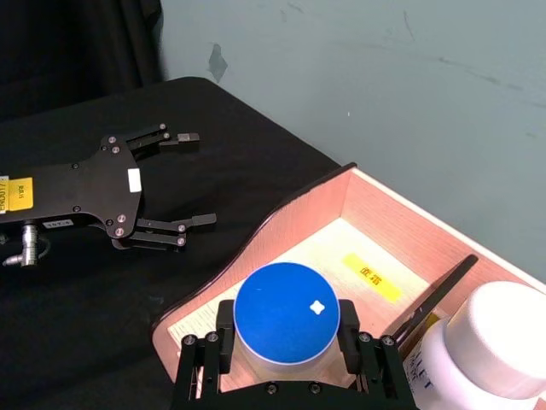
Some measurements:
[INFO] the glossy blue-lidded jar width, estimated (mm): 46
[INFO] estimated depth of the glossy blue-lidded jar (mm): 148
